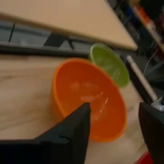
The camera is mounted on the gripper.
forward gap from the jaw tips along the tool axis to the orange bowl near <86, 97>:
30 cm
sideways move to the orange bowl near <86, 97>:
6 cm left
